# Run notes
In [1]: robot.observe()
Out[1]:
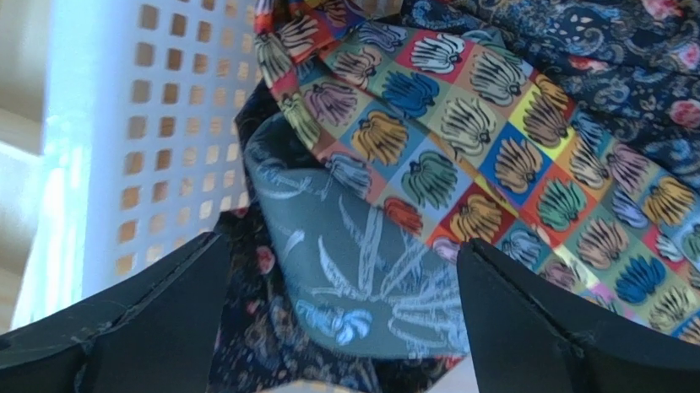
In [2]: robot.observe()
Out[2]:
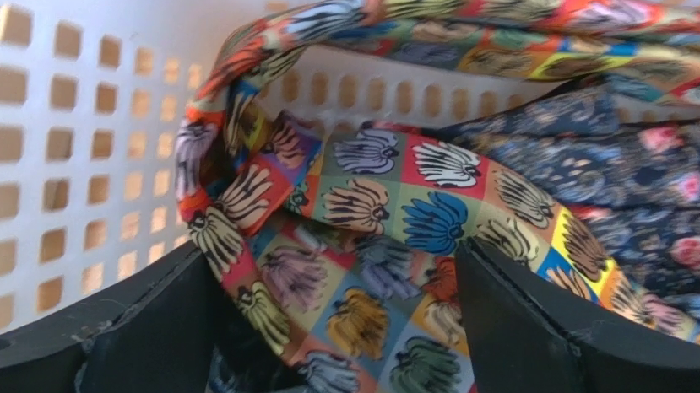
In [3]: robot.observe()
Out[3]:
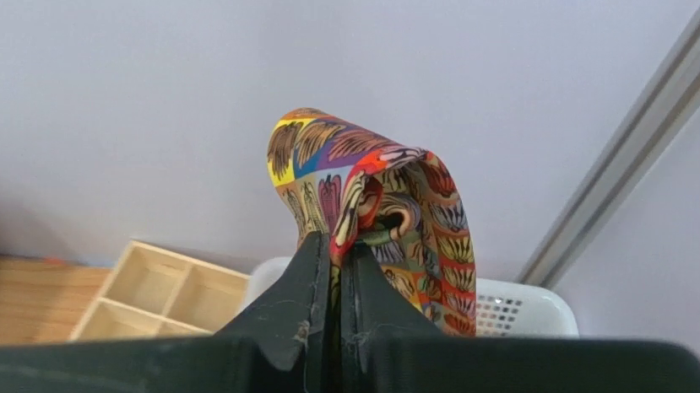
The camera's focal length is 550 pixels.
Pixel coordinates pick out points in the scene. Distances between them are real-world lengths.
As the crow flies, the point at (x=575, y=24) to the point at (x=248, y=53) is 278 millimeters.
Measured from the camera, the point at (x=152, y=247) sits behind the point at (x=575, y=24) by 218 millimeters.
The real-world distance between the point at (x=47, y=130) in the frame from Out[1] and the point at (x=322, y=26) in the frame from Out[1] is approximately 101 millimeters.
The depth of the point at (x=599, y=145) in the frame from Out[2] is 160 millimeters.
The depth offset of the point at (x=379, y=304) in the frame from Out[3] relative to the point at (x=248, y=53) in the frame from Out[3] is -375 millimeters.
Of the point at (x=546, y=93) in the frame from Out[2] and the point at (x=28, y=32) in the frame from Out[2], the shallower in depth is the point at (x=28, y=32) in the frame from Out[2].
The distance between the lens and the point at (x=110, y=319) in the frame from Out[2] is 88 millimeters.
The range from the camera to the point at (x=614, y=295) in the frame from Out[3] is 612 millimeters.
